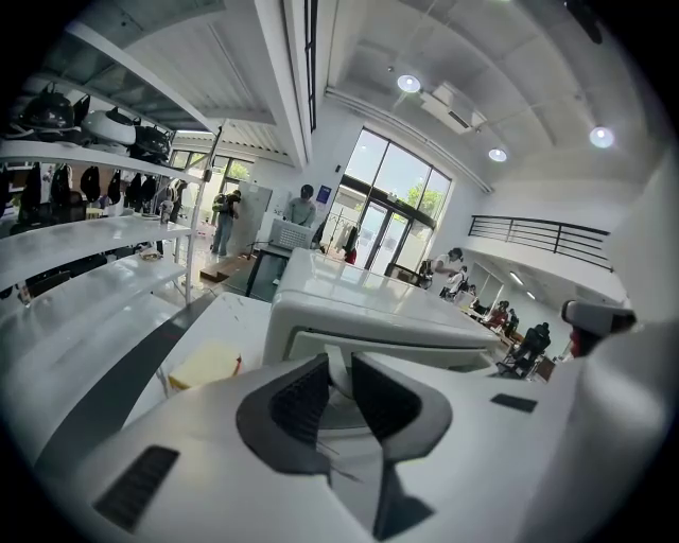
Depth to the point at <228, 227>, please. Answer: approx. 336.5cm
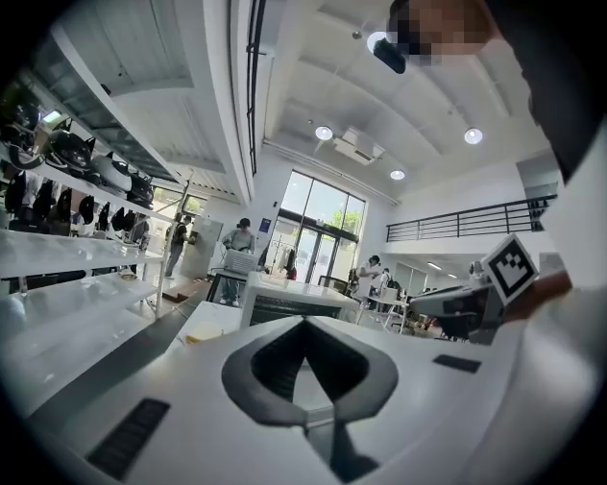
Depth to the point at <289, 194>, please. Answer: approx. 545.7cm
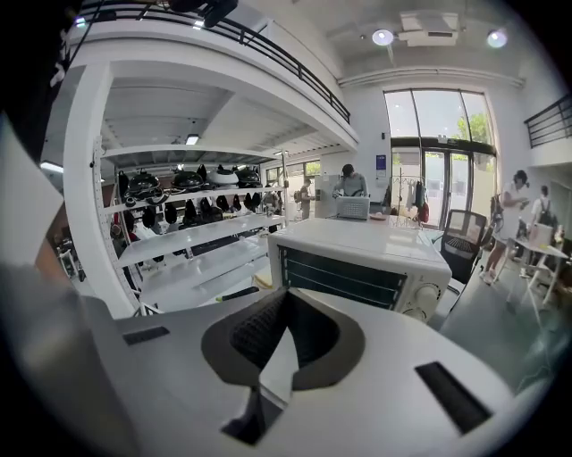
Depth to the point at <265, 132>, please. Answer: approx. 313.6cm
